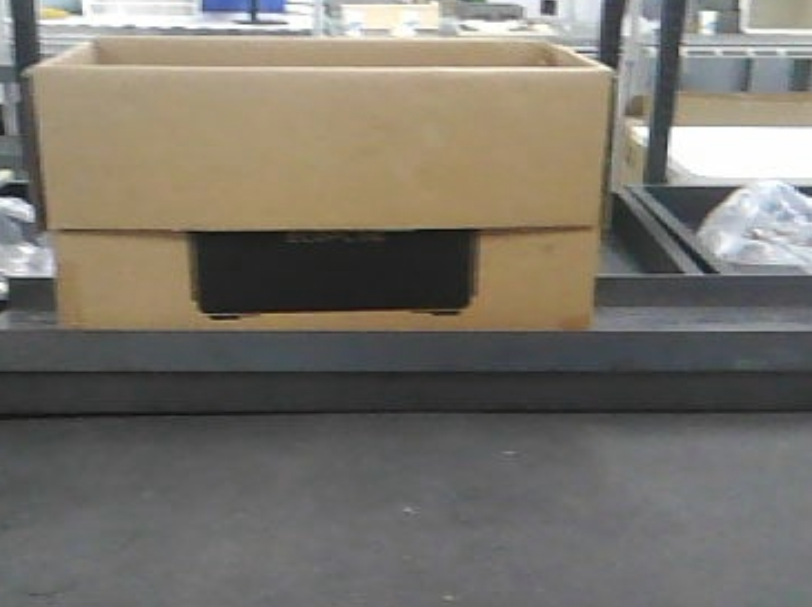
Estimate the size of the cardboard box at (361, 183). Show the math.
Actual span ~ 44.1 cm
Endpoints: (42, 181), (600, 185)
Span in pixels = sqrt((600 - 42)**2 + (185 - 181)**2) = 558 px
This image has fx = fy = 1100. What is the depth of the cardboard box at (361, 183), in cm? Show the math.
Depth = focal length * actual span / span in pixels = 1100 * 44.1 / 558 = 86.9 cm
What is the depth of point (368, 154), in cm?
87.2
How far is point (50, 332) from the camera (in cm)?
88.5
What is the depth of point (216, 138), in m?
0.855
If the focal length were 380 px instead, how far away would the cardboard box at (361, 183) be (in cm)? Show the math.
Depth = focal length * actual span / span in pixels = 380 * 44.1 / 558 = 30.0 cm
